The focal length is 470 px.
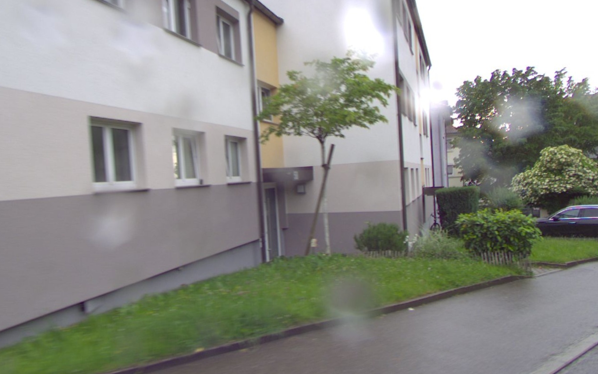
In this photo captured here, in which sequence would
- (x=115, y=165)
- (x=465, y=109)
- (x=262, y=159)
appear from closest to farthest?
(x=115, y=165) < (x=262, y=159) < (x=465, y=109)

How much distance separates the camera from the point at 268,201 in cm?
1424

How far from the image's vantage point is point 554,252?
12.9m

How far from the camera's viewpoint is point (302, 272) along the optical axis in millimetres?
7844

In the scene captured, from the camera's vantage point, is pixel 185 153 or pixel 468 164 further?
pixel 468 164

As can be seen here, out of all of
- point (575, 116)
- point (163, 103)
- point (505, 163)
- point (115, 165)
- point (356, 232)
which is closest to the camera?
point (115, 165)

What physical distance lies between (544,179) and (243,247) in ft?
80.6

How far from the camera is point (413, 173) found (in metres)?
17.9

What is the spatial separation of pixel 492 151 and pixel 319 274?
39555mm

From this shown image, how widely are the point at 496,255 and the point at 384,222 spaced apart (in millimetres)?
2404

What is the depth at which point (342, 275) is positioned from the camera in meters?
7.67

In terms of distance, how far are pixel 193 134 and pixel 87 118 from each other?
3402 mm

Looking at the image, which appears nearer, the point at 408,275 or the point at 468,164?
the point at 408,275

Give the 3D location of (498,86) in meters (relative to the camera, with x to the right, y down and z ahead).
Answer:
(16.86, -8.23, 43.30)

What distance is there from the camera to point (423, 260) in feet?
30.4

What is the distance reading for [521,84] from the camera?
4252 cm

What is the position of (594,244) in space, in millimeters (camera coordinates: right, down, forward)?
(8478, 1633, 14836)

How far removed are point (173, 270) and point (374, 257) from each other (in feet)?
12.7

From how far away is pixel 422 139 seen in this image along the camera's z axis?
75.1ft

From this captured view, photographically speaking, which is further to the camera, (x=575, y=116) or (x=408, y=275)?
(x=575, y=116)

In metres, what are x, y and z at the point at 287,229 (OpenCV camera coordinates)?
(-0.38, 1.25, 14.22)

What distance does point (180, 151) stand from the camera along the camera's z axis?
8.94m

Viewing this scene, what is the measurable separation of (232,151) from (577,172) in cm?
2516
